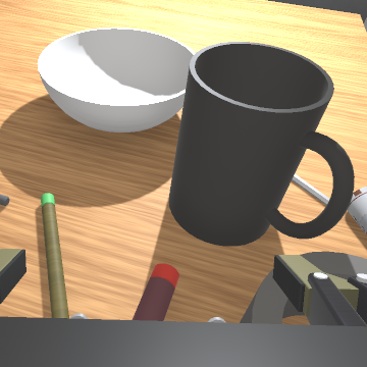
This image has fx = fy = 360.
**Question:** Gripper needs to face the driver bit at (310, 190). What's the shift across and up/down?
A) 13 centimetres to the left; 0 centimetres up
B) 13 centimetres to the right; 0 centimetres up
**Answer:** B) 13 centimetres to the right; 0 centimetres up

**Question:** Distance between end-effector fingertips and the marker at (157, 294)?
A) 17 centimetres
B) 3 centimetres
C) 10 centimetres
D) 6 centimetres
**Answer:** D) 6 centimetres

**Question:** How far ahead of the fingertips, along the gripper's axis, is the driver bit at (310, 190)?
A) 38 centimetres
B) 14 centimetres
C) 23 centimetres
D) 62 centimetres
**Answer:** B) 14 centimetres

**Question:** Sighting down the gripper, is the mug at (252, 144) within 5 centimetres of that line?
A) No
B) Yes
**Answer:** A) No

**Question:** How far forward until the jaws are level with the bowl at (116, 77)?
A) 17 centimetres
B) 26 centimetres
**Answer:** B) 26 centimetres

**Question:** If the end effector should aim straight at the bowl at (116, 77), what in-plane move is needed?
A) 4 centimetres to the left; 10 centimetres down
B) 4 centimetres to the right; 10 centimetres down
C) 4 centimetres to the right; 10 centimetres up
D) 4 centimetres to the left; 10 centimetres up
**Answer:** D) 4 centimetres to the left; 10 centimetres up

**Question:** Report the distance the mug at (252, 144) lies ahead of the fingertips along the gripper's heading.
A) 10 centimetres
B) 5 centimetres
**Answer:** B) 5 centimetres

